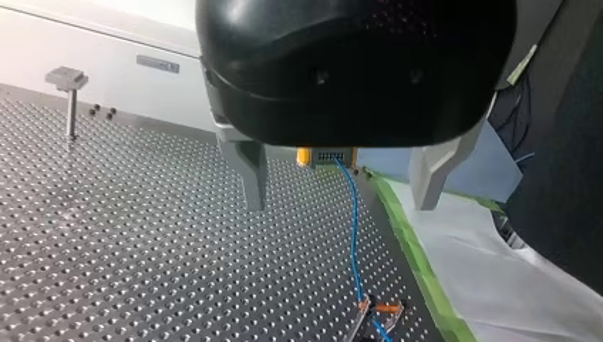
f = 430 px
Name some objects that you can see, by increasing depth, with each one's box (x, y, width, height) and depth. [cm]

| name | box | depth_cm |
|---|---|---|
| green tape | [371, 172, 105, 170] | 56.5 |
| metal post | [67, 90, 10, 50] | 67.3 |
| white paper sheet | [388, 181, 215, 161] | 69.8 |

